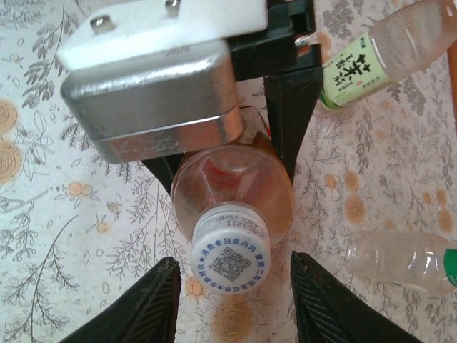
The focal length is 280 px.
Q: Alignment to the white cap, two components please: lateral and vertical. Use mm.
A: 2 millimetres left and 5 millimetres up.
